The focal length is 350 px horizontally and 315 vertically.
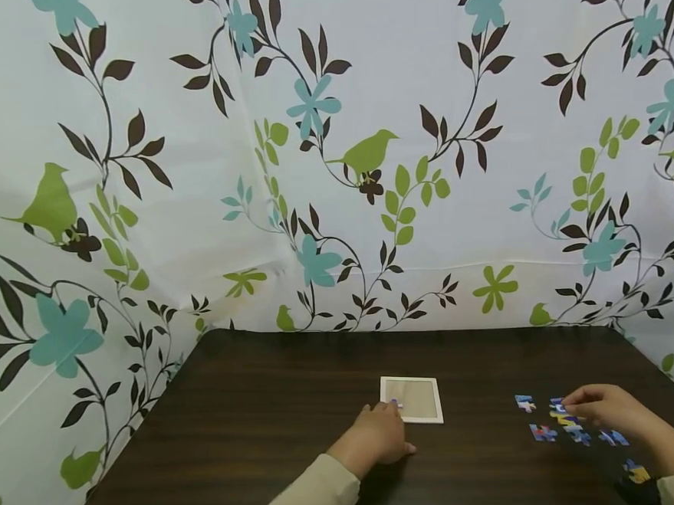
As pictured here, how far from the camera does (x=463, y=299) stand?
2.377 ft

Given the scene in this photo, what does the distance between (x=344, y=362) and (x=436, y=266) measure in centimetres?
30.6

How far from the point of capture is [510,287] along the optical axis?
716 mm

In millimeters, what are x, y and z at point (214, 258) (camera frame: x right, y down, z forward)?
(-220, 12, 662)

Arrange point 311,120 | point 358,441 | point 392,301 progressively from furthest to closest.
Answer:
point 392,301
point 311,120
point 358,441

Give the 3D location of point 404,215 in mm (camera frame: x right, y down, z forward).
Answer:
(121, -73, 613)

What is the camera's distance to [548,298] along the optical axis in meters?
0.729

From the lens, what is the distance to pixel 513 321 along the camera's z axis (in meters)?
0.776

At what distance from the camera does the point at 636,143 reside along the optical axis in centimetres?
55.6

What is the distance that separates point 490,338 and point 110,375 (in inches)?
29.17

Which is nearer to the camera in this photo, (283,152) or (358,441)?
(358,441)

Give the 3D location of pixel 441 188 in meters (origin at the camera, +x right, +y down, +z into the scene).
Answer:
(0.180, -0.123, 0.589)

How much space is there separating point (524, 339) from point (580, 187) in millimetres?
409

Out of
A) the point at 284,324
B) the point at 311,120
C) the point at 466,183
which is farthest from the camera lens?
the point at 284,324

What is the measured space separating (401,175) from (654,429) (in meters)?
0.513

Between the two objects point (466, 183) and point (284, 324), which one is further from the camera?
point (284, 324)

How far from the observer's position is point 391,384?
2.217 feet

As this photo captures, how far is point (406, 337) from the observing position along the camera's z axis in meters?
0.831

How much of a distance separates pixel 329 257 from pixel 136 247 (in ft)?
0.997

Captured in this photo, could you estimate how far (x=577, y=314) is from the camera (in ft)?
2.464

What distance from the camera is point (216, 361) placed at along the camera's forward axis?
0.784 metres

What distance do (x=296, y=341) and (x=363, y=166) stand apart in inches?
20.07

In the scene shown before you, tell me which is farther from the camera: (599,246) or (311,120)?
(599,246)
